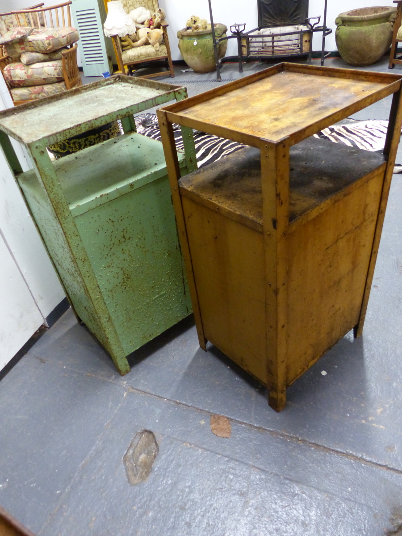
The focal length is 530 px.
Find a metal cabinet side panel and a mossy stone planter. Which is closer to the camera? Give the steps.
Metal cabinet side panel: at (137, 262), depth ≈ 209.8 cm
Mossy stone planter: at (364, 34), depth ≈ 429.0 cm
Compare the depths: 209.8 < 429.0
Closer to the camera: metal cabinet side panel
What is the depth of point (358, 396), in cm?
205.9
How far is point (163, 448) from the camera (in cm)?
201.5
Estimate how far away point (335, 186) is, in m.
1.78
